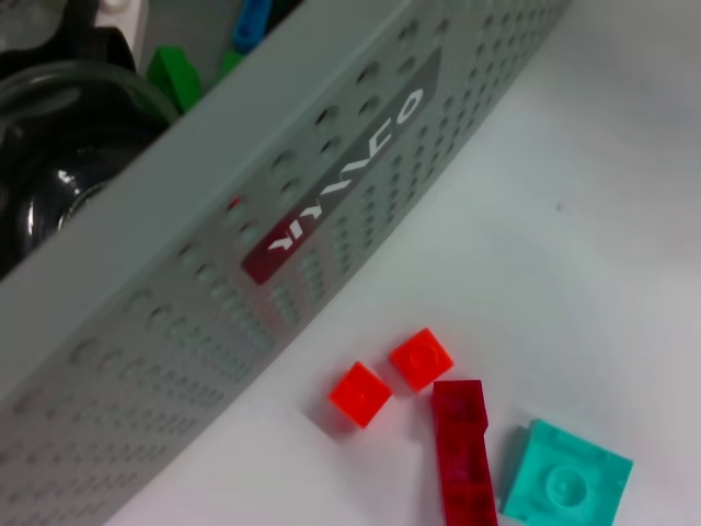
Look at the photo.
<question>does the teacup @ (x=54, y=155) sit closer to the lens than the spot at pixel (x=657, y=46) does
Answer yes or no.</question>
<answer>Yes.</answer>
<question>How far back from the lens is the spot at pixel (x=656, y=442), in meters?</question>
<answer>Somewhere near 0.219 m.</answer>
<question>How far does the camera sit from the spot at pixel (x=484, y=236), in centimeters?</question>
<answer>It's about 23.7 cm away.</answer>
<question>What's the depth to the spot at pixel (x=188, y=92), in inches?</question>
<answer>9.2 in.</answer>
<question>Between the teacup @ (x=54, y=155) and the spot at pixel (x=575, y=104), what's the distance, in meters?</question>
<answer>Looks like 0.182 m.</answer>
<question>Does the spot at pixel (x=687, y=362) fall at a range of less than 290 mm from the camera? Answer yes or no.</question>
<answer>Yes.</answer>
